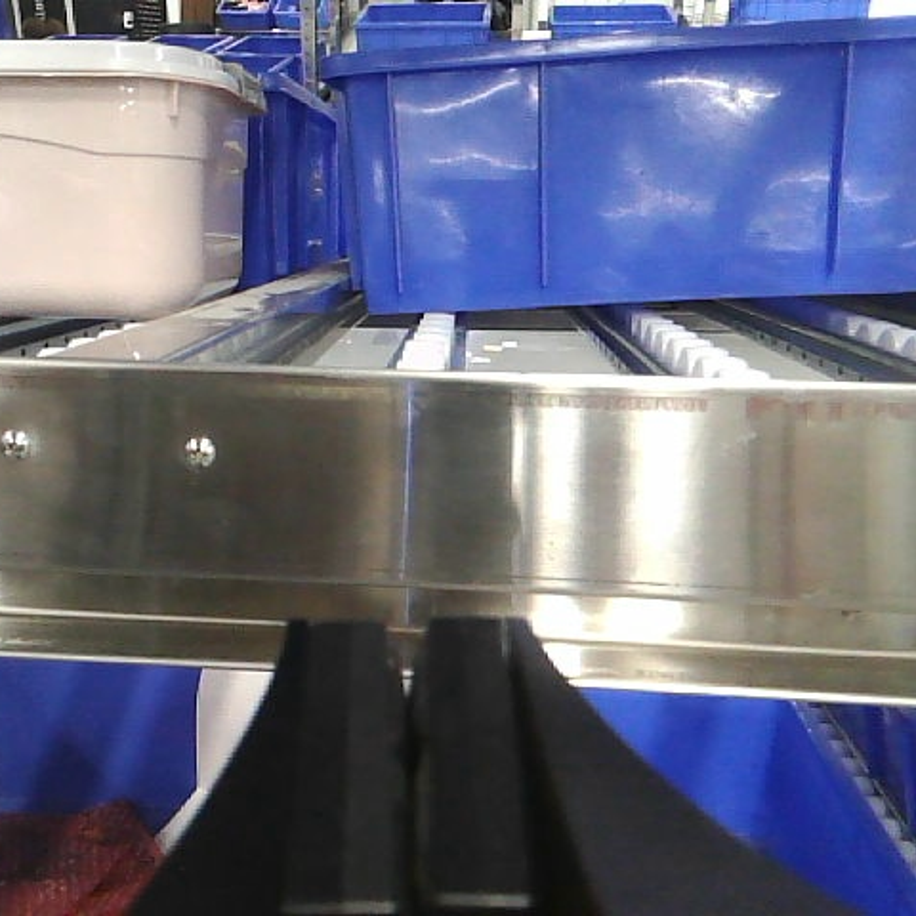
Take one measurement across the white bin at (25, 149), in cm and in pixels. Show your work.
Real size ≈ 15.2 cm
Opposite edges: (25, 41), (25, 315)
Apparent size = 315 - 41 = 274 px
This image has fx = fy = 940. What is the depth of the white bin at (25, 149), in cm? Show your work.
Distance from the camera = focal length · real size / apparent size = 940 · 15.2 / 274 = 52.1 cm
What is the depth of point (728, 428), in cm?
26.9
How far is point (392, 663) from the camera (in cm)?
10.4
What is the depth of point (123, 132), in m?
0.520
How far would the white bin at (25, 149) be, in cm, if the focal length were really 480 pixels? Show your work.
Distance from the camera = focal length · real size / apparent size = 480 · 15.2 / 274 = 26.6 cm
